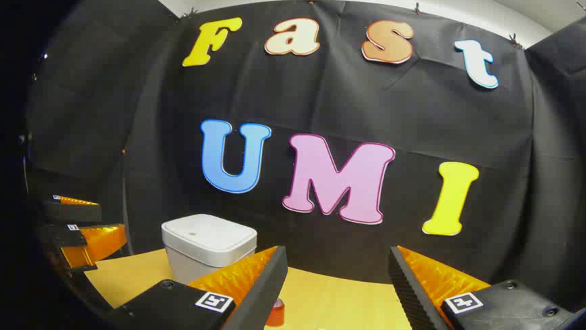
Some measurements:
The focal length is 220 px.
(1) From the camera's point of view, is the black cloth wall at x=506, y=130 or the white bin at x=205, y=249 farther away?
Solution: The black cloth wall
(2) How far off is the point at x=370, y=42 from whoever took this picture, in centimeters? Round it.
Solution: 69 centimeters
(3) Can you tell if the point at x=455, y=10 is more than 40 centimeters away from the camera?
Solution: Yep
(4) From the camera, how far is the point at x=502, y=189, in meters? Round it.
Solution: 0.50 meters
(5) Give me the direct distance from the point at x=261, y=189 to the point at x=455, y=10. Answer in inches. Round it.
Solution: 56 inches
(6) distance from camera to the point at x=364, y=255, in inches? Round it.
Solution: 27 inches
